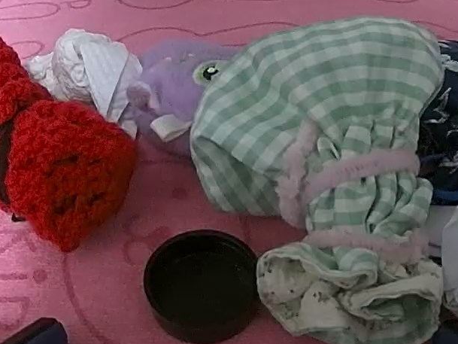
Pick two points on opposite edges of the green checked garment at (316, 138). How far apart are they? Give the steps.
Real span ~ 8.6 cm
Edges: (316, 24), (316, 336)
Apparent span = 336 - 24 = 312 px
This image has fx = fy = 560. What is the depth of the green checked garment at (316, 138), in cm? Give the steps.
Distance = focal length * real span / apparent span = 560 * 8.6 / 312 = 15.4 cm
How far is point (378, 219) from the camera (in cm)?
14.5
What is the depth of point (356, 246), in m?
0.142
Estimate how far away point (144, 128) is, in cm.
18.1
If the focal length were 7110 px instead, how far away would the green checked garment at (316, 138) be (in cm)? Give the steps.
Distance = focal length * real span / apparent span = 7110 * 8.6 / 312 = 196.0 cm
